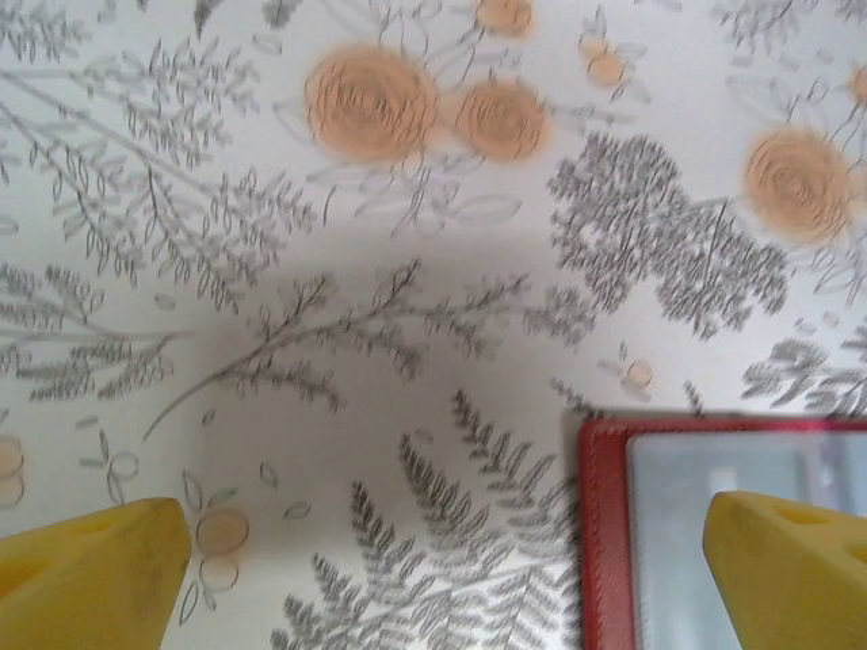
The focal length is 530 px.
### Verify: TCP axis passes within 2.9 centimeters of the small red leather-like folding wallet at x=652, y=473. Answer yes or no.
No.

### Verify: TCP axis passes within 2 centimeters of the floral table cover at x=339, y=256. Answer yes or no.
No.

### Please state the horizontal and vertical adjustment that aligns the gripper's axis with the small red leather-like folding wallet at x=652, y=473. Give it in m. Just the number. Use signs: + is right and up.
[0.06, -0.03]

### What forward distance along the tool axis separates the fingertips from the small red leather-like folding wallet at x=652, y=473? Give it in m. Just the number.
0.05

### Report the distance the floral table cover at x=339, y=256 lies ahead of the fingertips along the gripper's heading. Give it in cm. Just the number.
8

